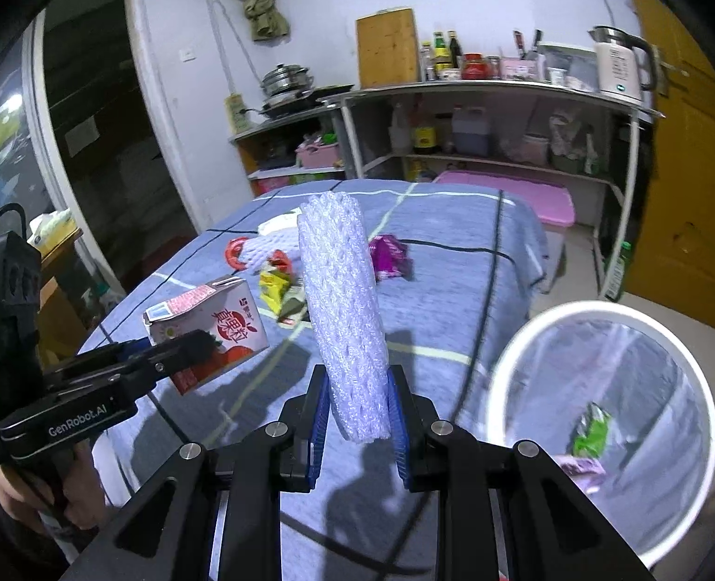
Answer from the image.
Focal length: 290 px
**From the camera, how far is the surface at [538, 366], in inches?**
around 8.6 inches

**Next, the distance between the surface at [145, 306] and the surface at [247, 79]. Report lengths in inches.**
around 59.0 inches

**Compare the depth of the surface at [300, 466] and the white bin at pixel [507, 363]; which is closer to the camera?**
the surface at [300, 466]

